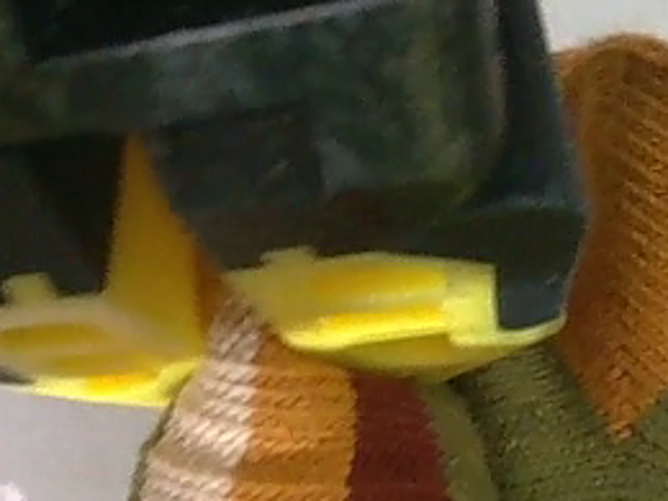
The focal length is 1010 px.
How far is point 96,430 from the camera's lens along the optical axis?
14.5cm

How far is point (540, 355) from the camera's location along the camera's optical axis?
0.126 meters

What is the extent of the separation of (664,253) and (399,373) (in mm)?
38

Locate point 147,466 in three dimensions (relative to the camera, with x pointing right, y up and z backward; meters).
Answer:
(-0.019, -0.022, -0.100)

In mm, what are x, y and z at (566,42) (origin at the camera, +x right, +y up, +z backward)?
(33, 30, -151)

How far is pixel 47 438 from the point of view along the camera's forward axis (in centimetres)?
14.6

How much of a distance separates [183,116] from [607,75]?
3.17 inches

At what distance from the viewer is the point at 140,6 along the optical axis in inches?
1.90

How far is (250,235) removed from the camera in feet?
0.202

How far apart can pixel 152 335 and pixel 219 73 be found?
0.039 metres

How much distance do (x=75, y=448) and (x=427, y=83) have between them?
0.110 metres

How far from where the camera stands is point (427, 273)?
0.071m

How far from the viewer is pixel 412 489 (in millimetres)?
99

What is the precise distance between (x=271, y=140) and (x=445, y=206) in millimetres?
12

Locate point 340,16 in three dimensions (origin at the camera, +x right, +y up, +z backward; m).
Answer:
(0.000, 0.011, -0.047)

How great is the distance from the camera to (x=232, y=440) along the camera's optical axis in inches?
3.79

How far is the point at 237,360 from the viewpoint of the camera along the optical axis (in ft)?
0.316
